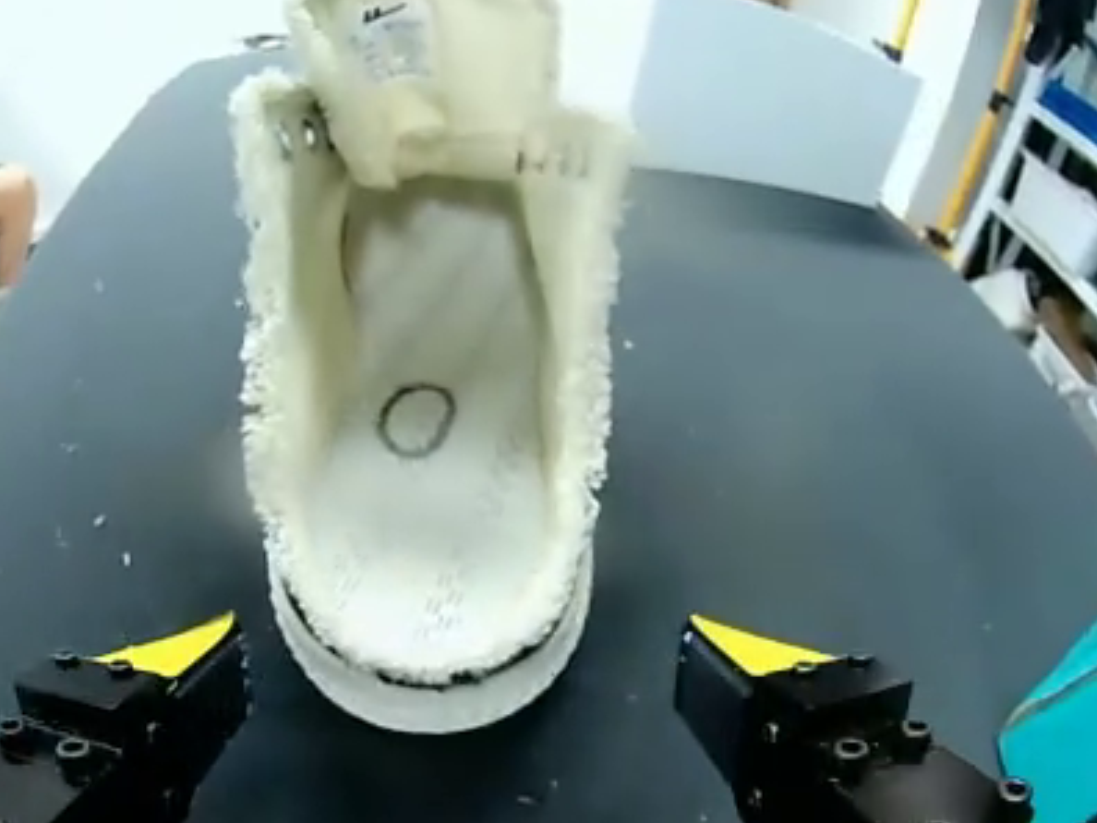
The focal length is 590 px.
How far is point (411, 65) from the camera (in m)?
0.164
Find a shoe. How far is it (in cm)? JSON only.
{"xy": [444, 411], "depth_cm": 17.8}
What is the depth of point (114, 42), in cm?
109.0
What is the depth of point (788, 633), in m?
0.147
